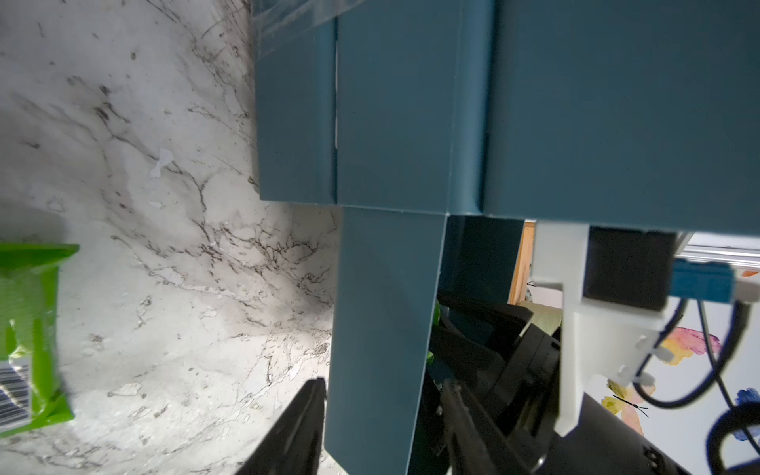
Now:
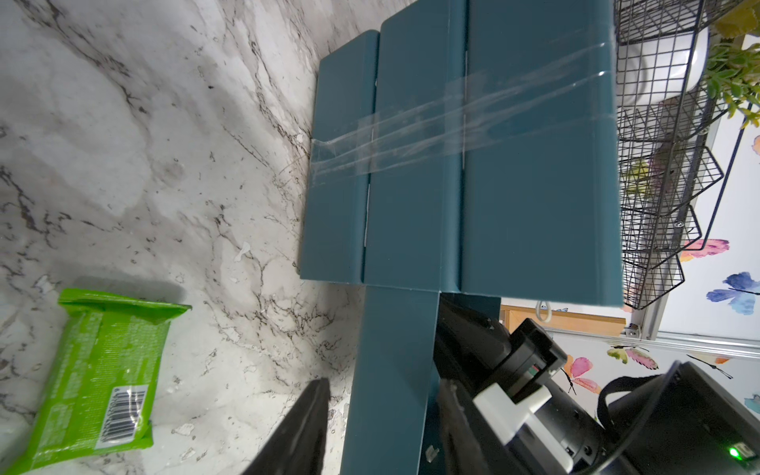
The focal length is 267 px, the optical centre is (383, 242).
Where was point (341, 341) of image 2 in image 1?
[329, 272]
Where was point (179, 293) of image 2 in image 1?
[62, 227]
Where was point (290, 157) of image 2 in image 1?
[217, 9]
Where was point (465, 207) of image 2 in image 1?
[500, 54]
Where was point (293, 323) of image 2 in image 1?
[261, 257]
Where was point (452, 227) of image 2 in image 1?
[473, 97]
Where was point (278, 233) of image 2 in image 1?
[218, 136]
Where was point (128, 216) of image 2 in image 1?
out of view
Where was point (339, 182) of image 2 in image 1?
[292, 45]
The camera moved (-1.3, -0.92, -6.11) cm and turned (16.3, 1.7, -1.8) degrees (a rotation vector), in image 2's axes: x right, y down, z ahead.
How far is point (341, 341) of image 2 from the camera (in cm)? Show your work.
Match in image 1: (329, 272)
Lens distortion: small
Corrected for the turn = (329, 272) rotated by (-16.3, -1.7, 1.8) degrees = (314, 352)
Parallax in x = 314 - 341 = -27 px
Pixels from centre = 314 - 383 = -69 px
Depth = (focal length * move right - pixels from centre * move ahead) / parallax = (267 * (-1.3) - (-69) * (-6.11)) / (-27) = (-347.1 - 421.59) / (-27) = -768.69 / (-27) = 28.5 cm
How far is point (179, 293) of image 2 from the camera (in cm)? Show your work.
Match in image 1: (62, 227)
Lens distortion: small
Corrected for the turn = (62, 227) rotated by (-16.3, -1.7, 1.8) degrees = (35, 294)
Parallax in x = 35 - 179 = -144 px
Pixels from centre = 35 - 383 = -348 px
Depth = (focal length * move right - pixels from centre * move ahead) / parallax = (267 * (-1.3) - (-348) * (-6.11)) / (-144) = (-347.1 - 2126.28) / (-144) = -2473.38 / (-144) = 17.2 cm
